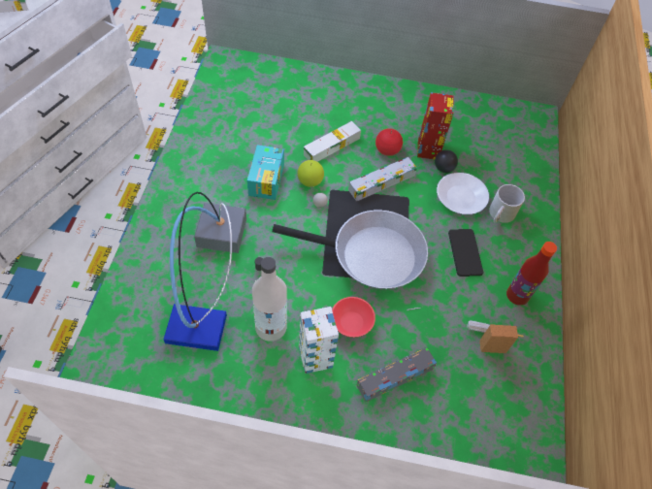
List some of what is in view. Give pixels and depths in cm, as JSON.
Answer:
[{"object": "plate", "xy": [463, 193], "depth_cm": 175.0}, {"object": "phone", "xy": [465, 252], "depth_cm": 163.5}, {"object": "box", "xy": [435, 125], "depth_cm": 170.2}]

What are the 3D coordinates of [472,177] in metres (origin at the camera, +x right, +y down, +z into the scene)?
(0.420, -0.194, 1.762)

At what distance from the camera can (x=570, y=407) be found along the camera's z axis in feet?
4.707

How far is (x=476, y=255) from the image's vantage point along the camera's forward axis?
5.356 ft

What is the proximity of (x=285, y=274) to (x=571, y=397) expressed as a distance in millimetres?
750

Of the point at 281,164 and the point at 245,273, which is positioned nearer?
the point at 245,273

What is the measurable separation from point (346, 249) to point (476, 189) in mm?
433

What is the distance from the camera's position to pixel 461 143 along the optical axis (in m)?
1.860

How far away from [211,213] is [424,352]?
0.633 m

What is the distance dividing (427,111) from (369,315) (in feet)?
2.011

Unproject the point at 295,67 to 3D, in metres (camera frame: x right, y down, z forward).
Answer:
(-0.100, -0.578, 1.999)

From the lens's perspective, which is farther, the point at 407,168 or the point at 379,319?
the point at 407,168

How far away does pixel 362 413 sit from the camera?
4.568 ft

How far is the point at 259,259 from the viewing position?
1.561 meters

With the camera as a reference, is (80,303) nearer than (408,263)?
No

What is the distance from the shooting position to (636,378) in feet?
3.750

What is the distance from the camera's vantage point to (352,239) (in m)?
1.643

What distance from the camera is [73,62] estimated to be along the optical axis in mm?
2119
